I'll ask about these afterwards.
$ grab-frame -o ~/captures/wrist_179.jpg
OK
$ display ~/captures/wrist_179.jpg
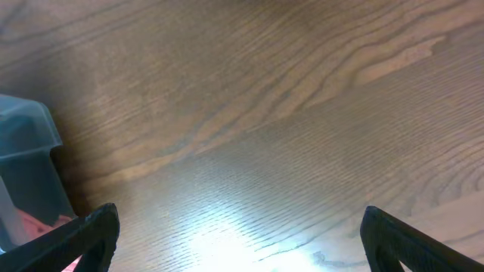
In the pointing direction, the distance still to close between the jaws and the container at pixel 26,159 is 167 mm.
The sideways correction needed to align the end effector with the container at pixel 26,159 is 245 mm to the left.
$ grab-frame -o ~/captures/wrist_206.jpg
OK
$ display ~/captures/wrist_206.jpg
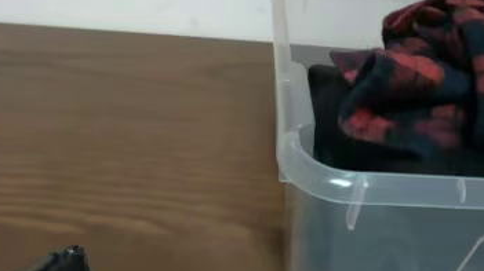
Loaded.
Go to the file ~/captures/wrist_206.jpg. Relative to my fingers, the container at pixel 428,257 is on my right.
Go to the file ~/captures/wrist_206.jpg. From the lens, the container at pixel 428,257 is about 218 mm away.
